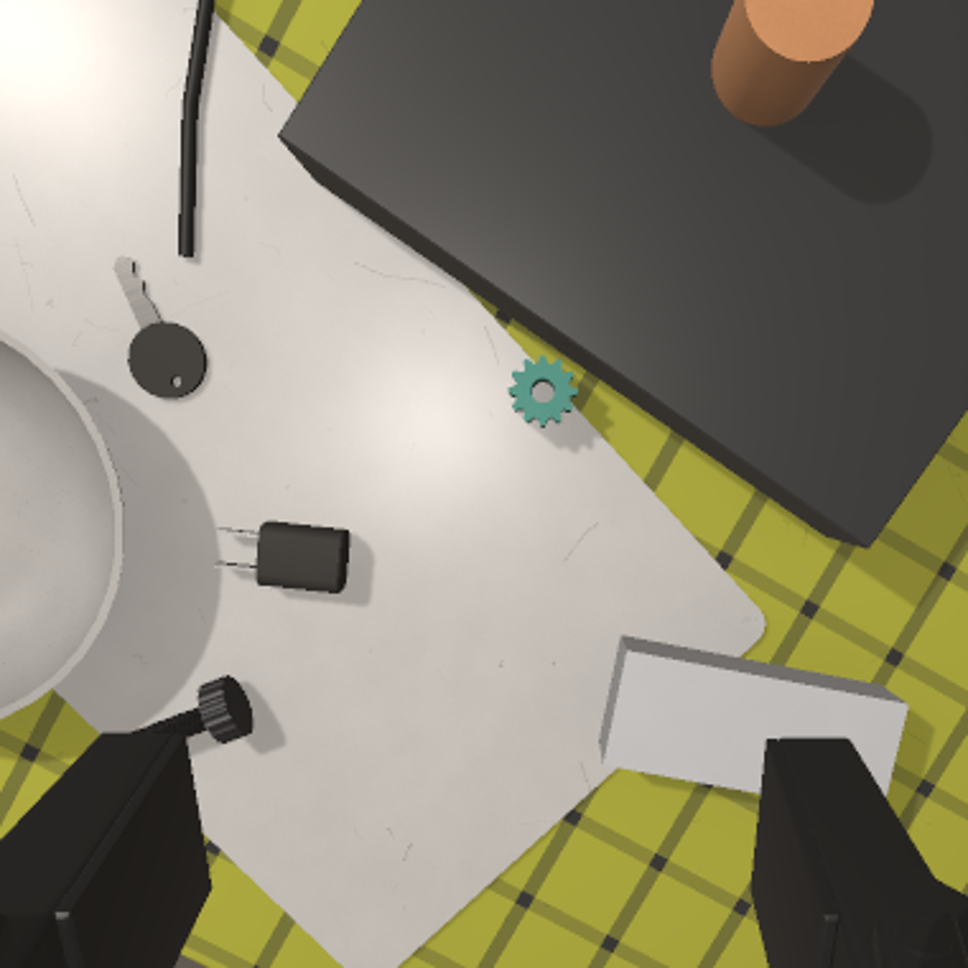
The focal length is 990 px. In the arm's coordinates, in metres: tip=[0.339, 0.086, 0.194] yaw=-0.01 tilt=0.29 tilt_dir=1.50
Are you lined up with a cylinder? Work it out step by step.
Cylinder: pixel (788, 39)
Spot straight below the gripper: (528, 565)
Error right in the image ≈ 0.068 m
Error up in the image ≈ 0.152 m
Image right, in the arm's axes = (cos(yaw), sin(yaw)) = (cos(-0.01), sin(-0.01)) = (1.000, -0.010)
Image up, in the arm's axes = (-sin(yaw), cos(yaw)) = (0.010, 1.000)
Move = error right · image right + error up · image up = 0.068 · (1.000, -0.010) + 0.152 · (0.010, 1.000) = (0.070, 0.151) m
Target = tip + move = (0.339, 0.086) + (0.070, 0.151) = (0.409, 0.237) m
Distance to move = √(0.070² + 0.151²) = 0.166 m
Lined up (within 0.02 m)? 0.166 ≥ 0.02, so no
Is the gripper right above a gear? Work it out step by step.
Gear: pixel (543, 375)
Spot straight below the gripper: (528, 565)
Error right in the image ≈ 0.005 m
Error up in the image ≈ 0.070 m
Image right, in the arm's axes = (cos(yaw), sin(yaw)) = (cos(-0.01), sin(-0.01)) = (1.000, -0.010)
Image up, in the arm's axes = (-sin(yaw), cos(yaw)) = (0.010, 1.000)
Move = error right · image right + error up · image up = 0.005 · (1.000, -0.010) + 0.070 · (0.010, 1.000) = (0.006, 0.070) m
Target = tip + move = (0.339, 0.086) + (0.006, 0.070) = (0.345, 0.156) m
Distance to move = √(0.006² + 0.070²) = 0.070 m
Lined up (within 0.02 m)? 0.070 ≥ 0.02, so no
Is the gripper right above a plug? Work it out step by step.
Plug: pixel (296, 556)
Spot straight below the gripper: (528, 565)
Error right in the image ≈ -0.084 m
Error up in the image ≈ 0.004 m
Image right, in the arm's axes = (cos(yaw), sin(yaw)) = (cos(-0.01), sin(-0.01)) = (1.000, -0.010)
Image up, in the arm's axes = (-sin(yaw), cos(yaw)) = (0.010, 1.000)
Move = error right · image right + error up · image up = -0.084 · (1.000, -0.010) + 0.004 · (0.010, 1.000) = (-0.084, 0.005) m
Target = tip + move = (0.339, 0.086) + (-0.084, 0.005) = (0.255, 0.091) m
Distance to move = √((-0.084)² + 0.005²) = 0.084 m
Lined up (within 0.02 m)? 0.084 ≥ 0.02, so no
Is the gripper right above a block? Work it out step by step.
Block: pixel (734, 714)
Spot straight below the gripper: (528, 565)
Error right in the image ≈ 0.077 m
Error up in the image ≈ -0.050 m
Image right, in the arm's axes = (cos(yaw), sin(yaw)) = (cos(-0.01), sin(-0.01)) = (1.000, -0.010)
Image up, in the arm's axes = (-sin(yaw), cos(yaw)) = (0.010, 1.000)
Move = error right · image right + error up · image up = 0.077 · (1.000, -0.010) + (-0.050) · (0.010, 1.000) = (0.076, -0.051) m
Target = tip + move = (0.339, 0.086) + (0.076, -0.051) = (0.415, 0.035) m
Distance to move = √(0.076² + (-0.051)²) = 0.092 m
Lined up (within 0.02 m)? 0.092 ≥ 0.02, so no
